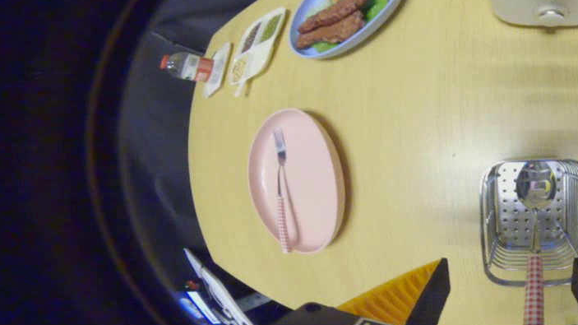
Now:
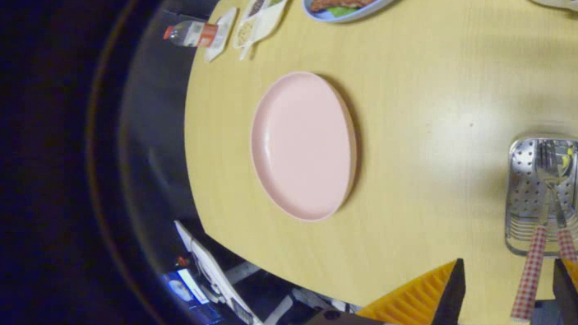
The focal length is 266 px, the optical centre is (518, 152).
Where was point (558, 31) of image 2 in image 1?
[535, 50]
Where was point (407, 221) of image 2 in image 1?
[399, 254]
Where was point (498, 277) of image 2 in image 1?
[498, 308]
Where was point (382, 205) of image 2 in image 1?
[374, 238]
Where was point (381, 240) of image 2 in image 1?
[376, 273]
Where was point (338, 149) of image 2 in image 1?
[328, 183]
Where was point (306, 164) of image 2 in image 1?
[300, 198]
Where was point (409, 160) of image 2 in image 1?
[396, 193]
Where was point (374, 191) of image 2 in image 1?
[365, 224]
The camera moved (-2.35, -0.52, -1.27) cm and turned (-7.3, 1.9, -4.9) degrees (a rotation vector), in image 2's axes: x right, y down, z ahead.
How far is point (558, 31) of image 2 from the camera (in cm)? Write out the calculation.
Match in image 1: (535, 50)
Lens distortion: too large to triangulate
Depth by eye ≈ 27.5 cm
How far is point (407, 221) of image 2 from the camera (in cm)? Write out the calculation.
Match in image 1: (399, 254)
Lens distortion: too large to triangulate
Depth by eye ≈ 28.1 cm
